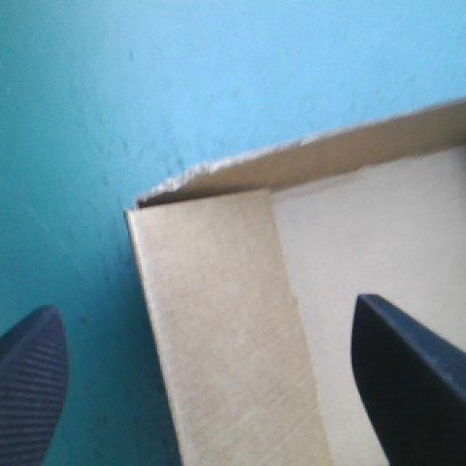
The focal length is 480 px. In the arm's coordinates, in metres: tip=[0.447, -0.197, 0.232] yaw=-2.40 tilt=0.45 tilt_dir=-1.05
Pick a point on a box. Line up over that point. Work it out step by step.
Box: at (322, 238)
Where the gripper would land: (180, 287)
Error right in the picture ≈ 0.078 m
Error up in the picture ≈ 0.025 m
Picture right, in the arm's axes = (cos(yaw), sin(yaw)) = (cos(-2.40), sin(-2.40)) = (-0.737, -0.675)
Picture up, in the arm's axes = (-sin(yaw), cos(yaw)) = (0.675, -0.737)
Move = error right × picture right + error up × picture up = 0.078 × (-0.737, -0.675) + 0.025 × (0.675, -0.737) = (-0.041, -0.071) m
Target = tip + move = (0.447, -0.197) + (-0.041, -0.071) = (0.406, -0.268) m
Distance to move = √((-0.041)² + (-0.071)²) = 0.082 m
Already lined up (within 0.02 m)? 0.082 ≥ 0.02, so no
